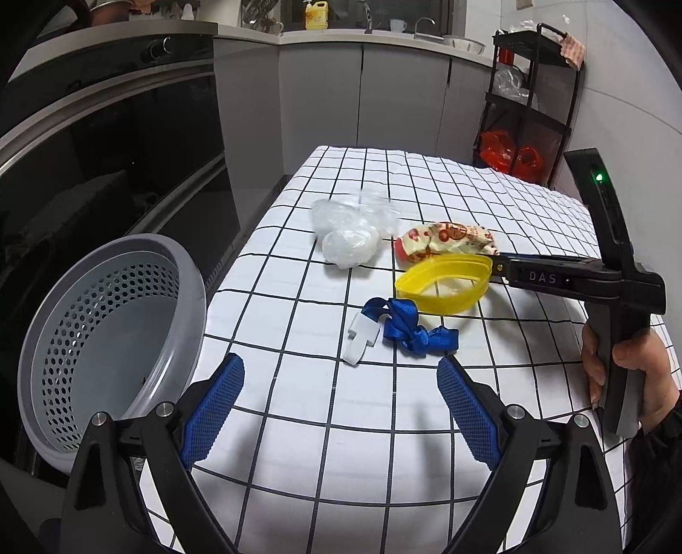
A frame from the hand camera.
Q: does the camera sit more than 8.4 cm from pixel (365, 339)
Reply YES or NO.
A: YES
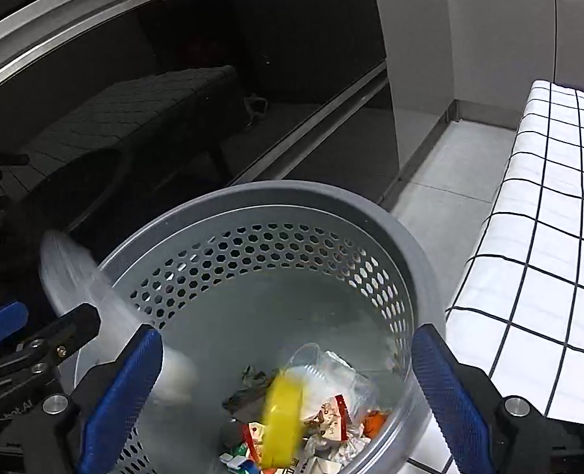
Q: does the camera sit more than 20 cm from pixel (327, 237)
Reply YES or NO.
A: YES
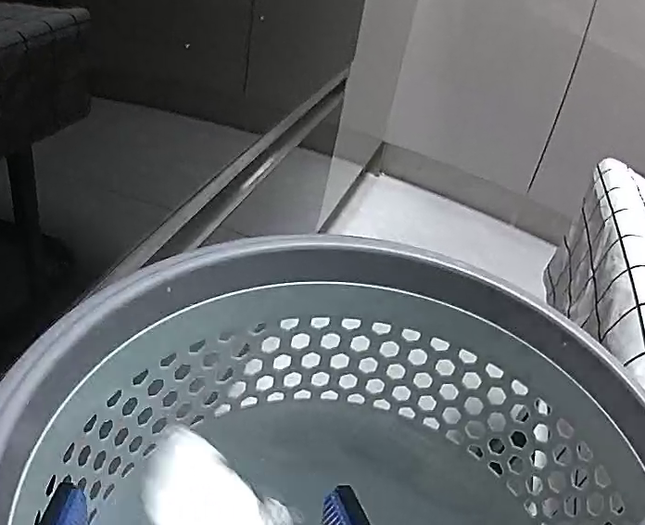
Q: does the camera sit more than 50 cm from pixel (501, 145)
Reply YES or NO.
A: YES
